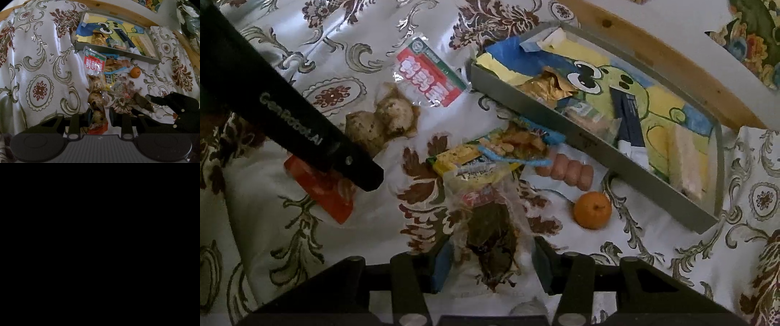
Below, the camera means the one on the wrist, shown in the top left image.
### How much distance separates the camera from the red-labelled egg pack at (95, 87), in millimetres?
144mm

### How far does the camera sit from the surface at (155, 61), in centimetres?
33.3cm

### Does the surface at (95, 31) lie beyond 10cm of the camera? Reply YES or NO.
YES

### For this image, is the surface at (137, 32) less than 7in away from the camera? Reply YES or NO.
NO

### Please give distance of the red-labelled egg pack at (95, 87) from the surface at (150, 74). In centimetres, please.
29.8cm

